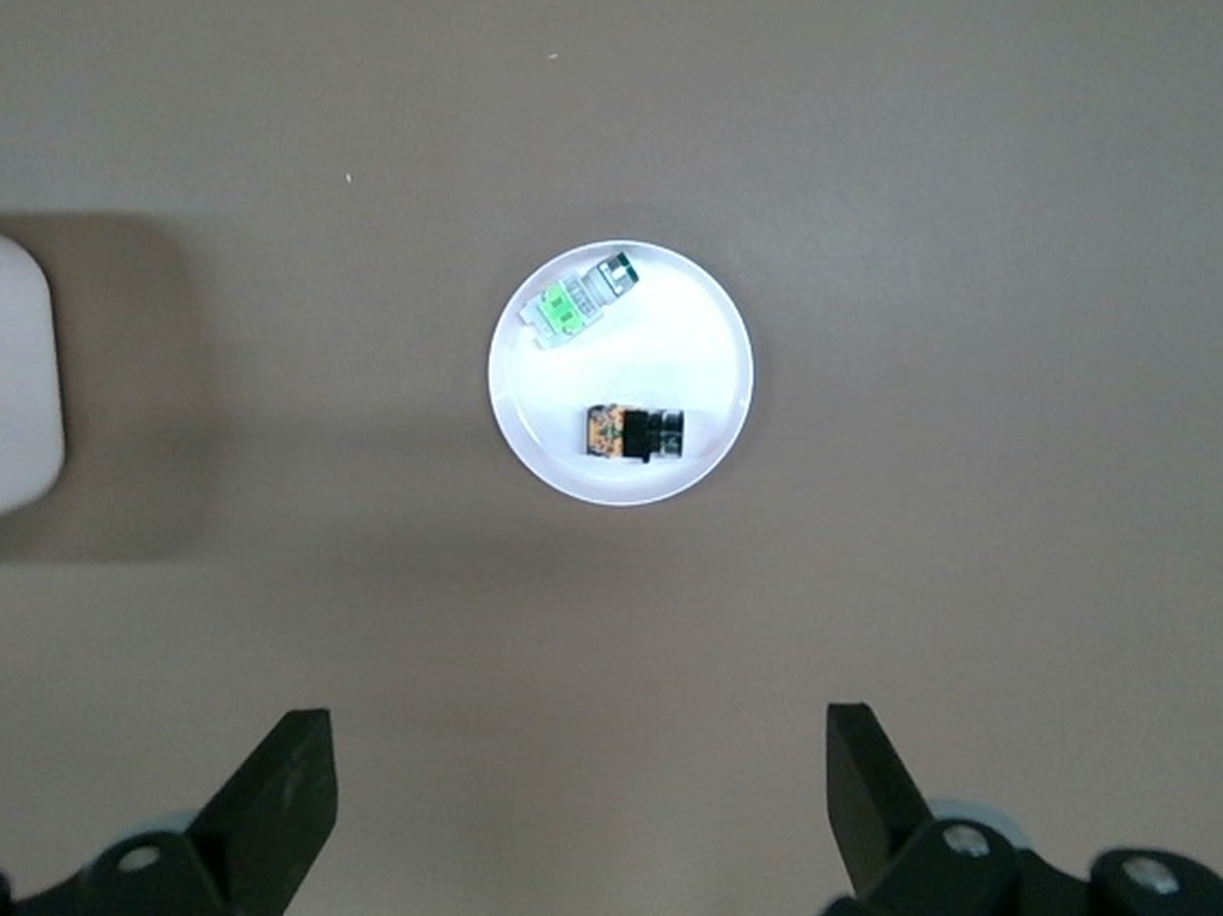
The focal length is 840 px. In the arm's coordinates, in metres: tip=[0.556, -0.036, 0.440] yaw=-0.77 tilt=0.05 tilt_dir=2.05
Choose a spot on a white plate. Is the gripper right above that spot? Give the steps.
White plate: pixel (721, 397)
Where the gripper would land: (644, 443)
Offset right in the picture ≈ 0.054 m
Offset up in the picture ≈ 0.030 m
Picture right, in the arm's axes = (cos(yaw), sin(yaw)) = (cos(-0.77), sin(-0.77)) = (0.718, -0.696)
Picture up, in the arm's axes = (-sin(yaw), cos(yaw)) = (0.696, 0.718)
Move = offset right · picture right + offset up · picture up = 0.054 · (0.718, -0.696) + 0.030 · (0.696, 0.718) = (0.060, -0.016) m
Target = tip + move = (0.556, -0.036) + (0.060, -0.016) = (0.616, -0.052) m
Length of the move = √(0.060² + (-0.016)²) = 0.062 m
Lined up (within 0.02 m)? 0.062 ≥ 0.02, so no
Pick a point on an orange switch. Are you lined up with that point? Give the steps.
Orange switch: pixel (635, 434)
Where the gripper would land: (644, 443)
Offset right in the picture ≈ -0.006 m
Offset up in the picture ≈ 0.006 m
Picture right, in the arm's axes = (cos(yaw), sin(yaw)) = (cos(-0.77), sin(-0.77)) = (0.718, -0.696)
Picture up, in the arm's axes = (-sin(yaw), cos(yaw)) = (0.696, 0.718)
Move = offset right · picture right + offset up · picture up = -0.006 · (0.718, -0.696) + 0.006 · (0.696, 0.718) = (0.000, 0.008) m
Target = tip + move = (0.556, -0.036) + (0.000, 0.008) = (0.556, -0.028) m
Length of the move = √(0.000² + 0.008²) = 0.008 m
Lined up (within 0.02 m)? 0.008 < 0.02, so yes
